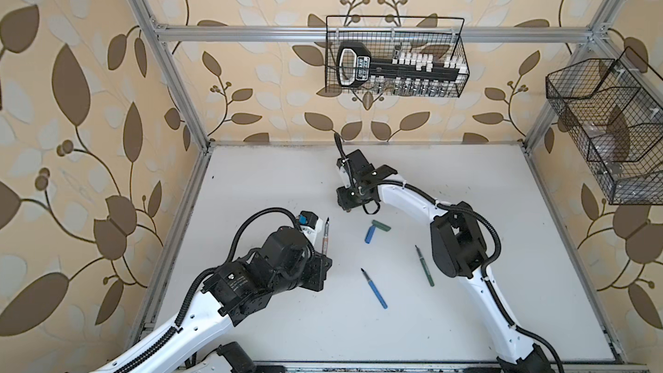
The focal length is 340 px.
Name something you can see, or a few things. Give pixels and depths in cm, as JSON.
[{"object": "black tool in basket", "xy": [356, 65], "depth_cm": 84.6}, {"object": "blue pen", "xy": [375, 289], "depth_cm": 88.5}, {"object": "green pen", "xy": [432, 284], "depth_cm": 89.9}, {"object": "aluminium frame back bar", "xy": [161, 33], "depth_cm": 93.0}]
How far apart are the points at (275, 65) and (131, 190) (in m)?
0.52
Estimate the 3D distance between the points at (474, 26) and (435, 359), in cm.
85.2
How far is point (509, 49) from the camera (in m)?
0.98
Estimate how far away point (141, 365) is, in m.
0.43
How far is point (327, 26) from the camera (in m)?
0.90
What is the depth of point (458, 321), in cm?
83.8
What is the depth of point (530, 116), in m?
1.16
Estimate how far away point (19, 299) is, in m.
0.57
